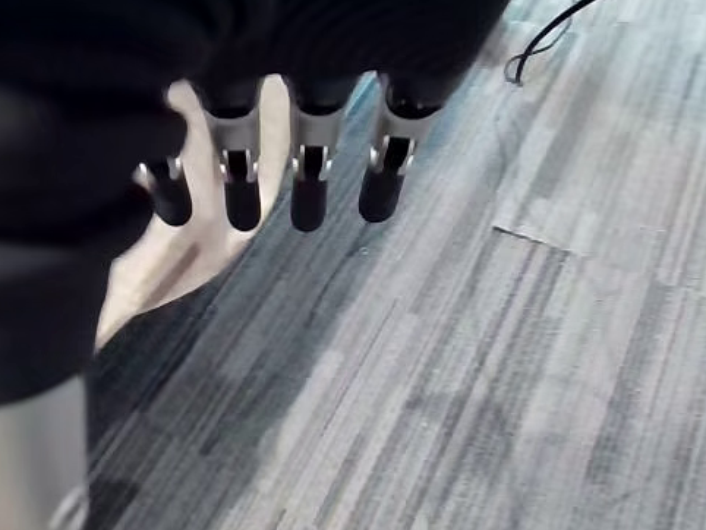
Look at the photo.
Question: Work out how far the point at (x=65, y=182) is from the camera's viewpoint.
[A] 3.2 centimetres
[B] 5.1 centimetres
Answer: B

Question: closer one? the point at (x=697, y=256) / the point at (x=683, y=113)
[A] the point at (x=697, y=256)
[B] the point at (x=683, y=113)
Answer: A

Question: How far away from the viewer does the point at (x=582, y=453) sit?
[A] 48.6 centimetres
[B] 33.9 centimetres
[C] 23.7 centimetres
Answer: A

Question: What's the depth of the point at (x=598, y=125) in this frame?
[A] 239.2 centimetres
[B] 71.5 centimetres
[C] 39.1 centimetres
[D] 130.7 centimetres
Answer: B

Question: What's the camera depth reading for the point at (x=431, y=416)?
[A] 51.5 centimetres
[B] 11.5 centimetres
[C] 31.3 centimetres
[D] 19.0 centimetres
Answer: A

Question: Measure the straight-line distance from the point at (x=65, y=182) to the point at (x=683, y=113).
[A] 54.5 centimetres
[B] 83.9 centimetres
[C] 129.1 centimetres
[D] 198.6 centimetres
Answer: B

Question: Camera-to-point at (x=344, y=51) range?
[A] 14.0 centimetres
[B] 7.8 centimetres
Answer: B

